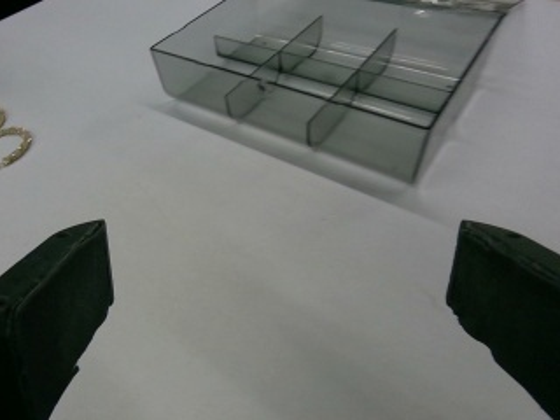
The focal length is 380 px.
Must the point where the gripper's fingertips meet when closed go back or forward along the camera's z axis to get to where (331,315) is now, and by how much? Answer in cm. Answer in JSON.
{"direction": "forward", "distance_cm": 5.2}

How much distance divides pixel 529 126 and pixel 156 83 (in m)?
0.257

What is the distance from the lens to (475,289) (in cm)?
8.9

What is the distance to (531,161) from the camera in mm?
217

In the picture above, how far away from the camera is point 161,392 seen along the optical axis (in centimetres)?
14.6

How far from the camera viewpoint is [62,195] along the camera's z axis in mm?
220

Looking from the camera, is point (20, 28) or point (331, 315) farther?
point (20, 28)

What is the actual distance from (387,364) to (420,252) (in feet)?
0.185

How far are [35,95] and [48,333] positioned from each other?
12.27 inches

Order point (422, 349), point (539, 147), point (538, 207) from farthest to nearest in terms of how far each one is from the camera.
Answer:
point (539, 147) > point (538, 207) > point (422, 349)

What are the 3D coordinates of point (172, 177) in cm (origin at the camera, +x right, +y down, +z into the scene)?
(-6.5, -1.9, 22.4)

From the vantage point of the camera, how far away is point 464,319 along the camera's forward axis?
92 mm

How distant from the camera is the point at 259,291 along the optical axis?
17.3 centimetres

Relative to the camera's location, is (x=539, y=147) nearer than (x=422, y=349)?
No

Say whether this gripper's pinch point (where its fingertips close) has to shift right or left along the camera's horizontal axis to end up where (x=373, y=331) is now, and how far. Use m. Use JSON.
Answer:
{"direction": "right", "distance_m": 0.040}

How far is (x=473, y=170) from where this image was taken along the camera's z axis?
21.5cm

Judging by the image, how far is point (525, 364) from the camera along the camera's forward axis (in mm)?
77

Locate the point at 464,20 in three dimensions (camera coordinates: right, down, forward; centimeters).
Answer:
(11.3, -11.7, 24.5)

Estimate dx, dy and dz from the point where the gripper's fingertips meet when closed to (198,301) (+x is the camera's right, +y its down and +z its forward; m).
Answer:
(-0.035, 0.035, 0.058)

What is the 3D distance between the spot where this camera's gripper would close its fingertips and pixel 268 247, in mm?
77

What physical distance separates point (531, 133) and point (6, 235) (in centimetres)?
30.6

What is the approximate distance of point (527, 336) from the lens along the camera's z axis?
77mm

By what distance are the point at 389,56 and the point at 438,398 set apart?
0.225 meters

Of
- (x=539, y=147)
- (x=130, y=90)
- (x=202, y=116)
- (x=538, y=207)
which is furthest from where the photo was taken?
(x=130, y=90)

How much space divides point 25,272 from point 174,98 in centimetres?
23.9

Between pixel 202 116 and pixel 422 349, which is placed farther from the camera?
pixel 202 116

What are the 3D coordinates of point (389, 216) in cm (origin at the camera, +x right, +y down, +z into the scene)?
(5.4, 0.3, 19.8)
